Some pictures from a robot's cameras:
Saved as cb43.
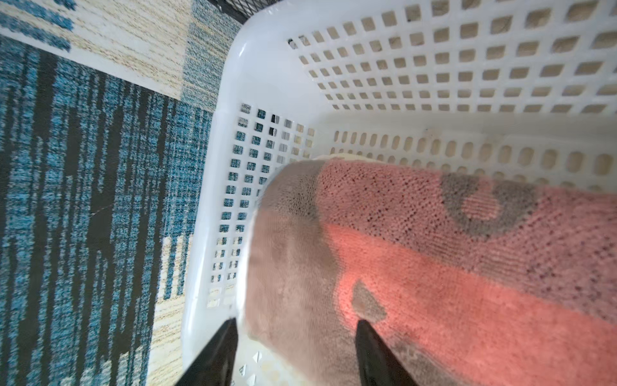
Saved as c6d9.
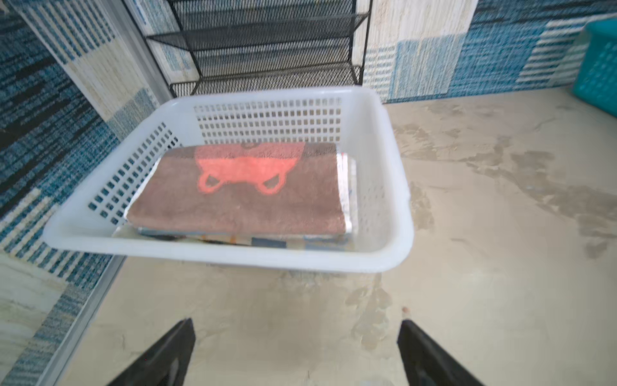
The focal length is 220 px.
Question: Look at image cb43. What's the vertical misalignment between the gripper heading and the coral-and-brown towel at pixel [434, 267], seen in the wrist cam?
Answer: 1.0 centimeters up.

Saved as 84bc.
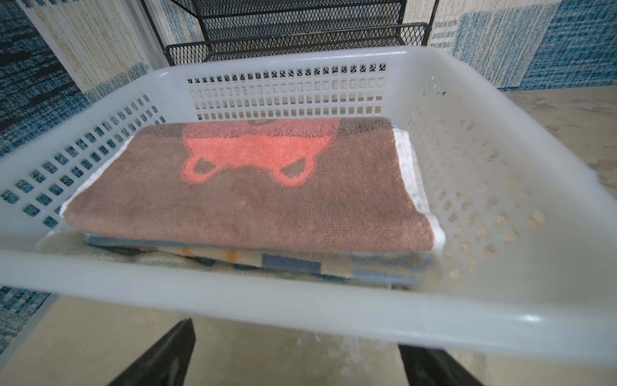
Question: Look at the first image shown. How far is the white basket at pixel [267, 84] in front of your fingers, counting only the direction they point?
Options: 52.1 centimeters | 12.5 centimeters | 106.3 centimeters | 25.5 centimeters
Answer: 12.5 centimeters

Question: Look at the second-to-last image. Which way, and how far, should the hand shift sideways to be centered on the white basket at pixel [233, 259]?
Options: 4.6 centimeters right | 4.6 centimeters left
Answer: 4.6 centimeters left

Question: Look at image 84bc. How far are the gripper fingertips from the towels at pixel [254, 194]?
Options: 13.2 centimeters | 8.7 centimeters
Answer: 8.7 centimeters

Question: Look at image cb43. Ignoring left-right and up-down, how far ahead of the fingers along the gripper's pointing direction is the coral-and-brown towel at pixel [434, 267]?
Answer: 1.3 centimeters.

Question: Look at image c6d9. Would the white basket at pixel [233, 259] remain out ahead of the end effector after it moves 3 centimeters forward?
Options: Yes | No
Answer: Yes

